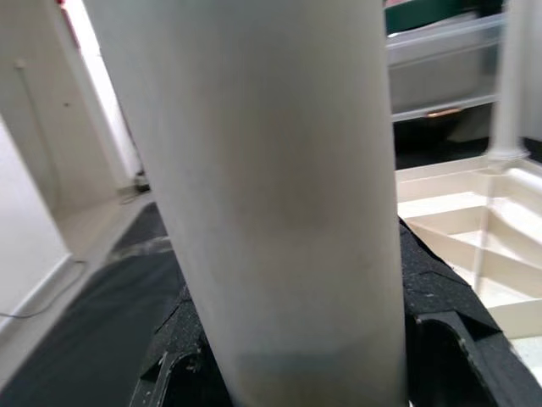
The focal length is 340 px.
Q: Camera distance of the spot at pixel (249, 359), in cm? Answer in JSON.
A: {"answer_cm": 5.5}
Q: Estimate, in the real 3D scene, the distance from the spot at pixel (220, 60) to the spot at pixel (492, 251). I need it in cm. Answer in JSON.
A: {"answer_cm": 39.1}
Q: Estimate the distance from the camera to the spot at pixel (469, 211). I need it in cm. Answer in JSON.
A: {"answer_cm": 42.0}
